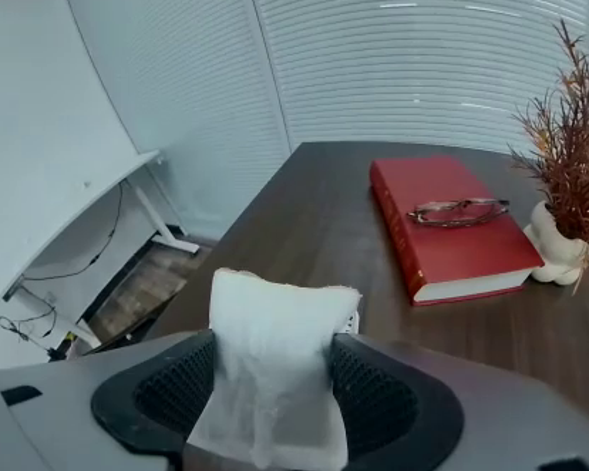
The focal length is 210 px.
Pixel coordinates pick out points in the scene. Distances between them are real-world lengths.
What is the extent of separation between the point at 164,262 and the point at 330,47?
67.14 inches

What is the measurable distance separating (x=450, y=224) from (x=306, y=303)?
23.8 centimetres

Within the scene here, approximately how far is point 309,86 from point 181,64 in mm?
573

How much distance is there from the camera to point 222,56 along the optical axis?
2.059ft

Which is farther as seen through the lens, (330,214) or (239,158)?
(239,158)

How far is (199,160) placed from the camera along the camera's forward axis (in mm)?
1058

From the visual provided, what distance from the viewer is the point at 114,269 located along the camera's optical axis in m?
1.347

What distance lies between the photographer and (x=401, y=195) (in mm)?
303

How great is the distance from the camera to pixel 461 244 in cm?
22.3

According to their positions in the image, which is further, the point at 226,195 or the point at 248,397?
the point at 226,195

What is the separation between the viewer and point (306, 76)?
0.610m

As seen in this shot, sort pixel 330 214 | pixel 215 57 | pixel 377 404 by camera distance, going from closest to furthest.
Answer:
pixel 377 404, pixel 330 214, pixel 215 57

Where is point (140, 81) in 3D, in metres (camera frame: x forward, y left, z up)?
(0.784, 0.775, 0.788)

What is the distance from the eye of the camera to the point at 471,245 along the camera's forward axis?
0.218m

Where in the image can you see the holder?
[357,320]

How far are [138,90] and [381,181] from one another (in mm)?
1265

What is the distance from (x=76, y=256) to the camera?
100.8cm

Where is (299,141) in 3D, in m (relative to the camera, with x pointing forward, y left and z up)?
(0.800, -0.023, 0.368)
